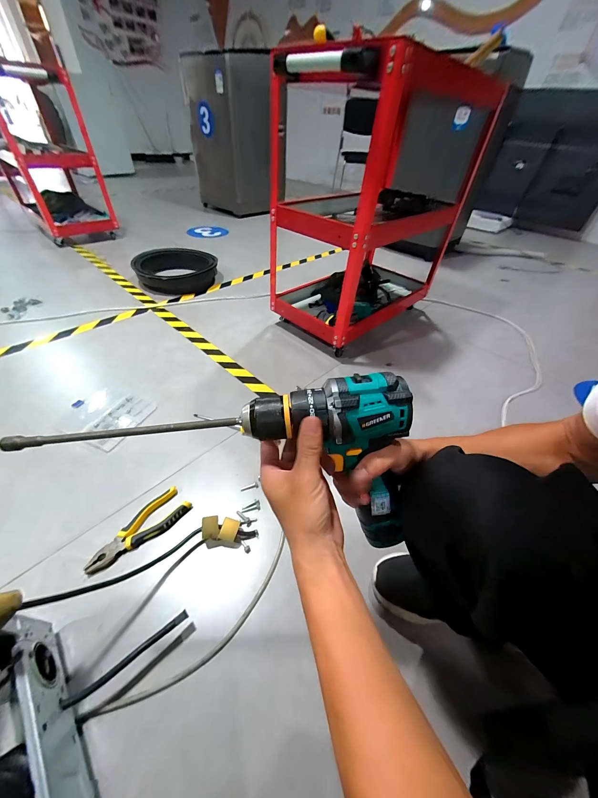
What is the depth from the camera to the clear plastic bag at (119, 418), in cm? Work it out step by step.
Edge pixels: (85, 430), (148, 398)
Real size across the view ≈ 19.3 cm
Size in pixels = √((148 - 85)² + (430 - 398)²) = 71 px
Focal length ≈ 280 px
Depth = focal length · real size / size in pixels = 280 · 19.3 / 71 = 76.1 cm
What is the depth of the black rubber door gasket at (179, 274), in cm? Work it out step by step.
Edge pixels: (130, 264), (217, 264)
Real size across the view ≈ 43.0 cm
Size in pixels = 217 - 130 = 87 px
Depth = focal length · real size / size in pixels = 280 · 43.0 / 87 = 138.4 cm
